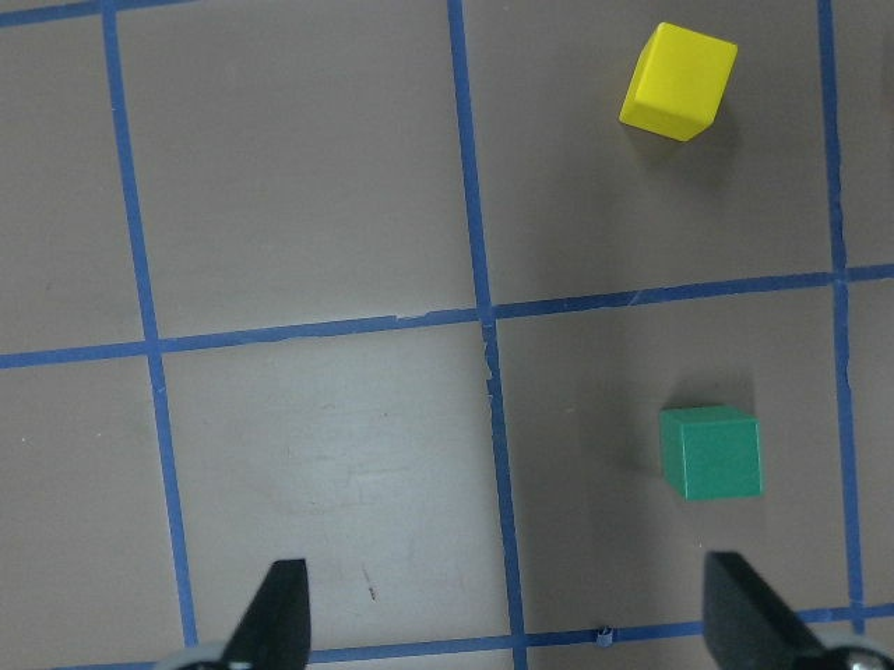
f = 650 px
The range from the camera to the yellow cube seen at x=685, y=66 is 0.389 m.
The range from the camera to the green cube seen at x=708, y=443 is 0.406 m.
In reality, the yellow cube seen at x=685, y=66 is 0.053 m wide.
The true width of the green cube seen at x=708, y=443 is 0.063 m.
